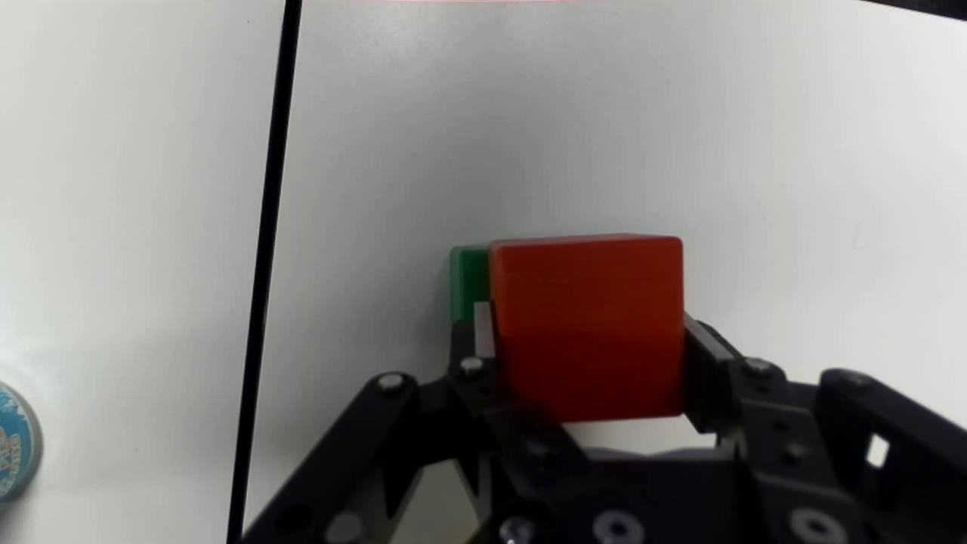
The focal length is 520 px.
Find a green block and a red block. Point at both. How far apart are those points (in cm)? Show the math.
Green block: at (468, 279), depth ≈ 19.6 cm
Red block: at (590, 302), depth ≈ 14.3 cm
Offset across the image ≈ 3.5 cm
Depth offset = 19.6 − 14.3 = 5.3 cm
Total distance = √(offset across the image² + depth offset²) = √(3.5² + 5.3²) = 6.4 cm
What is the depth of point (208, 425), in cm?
24.0
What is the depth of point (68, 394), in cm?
23.3
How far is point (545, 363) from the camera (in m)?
0.145
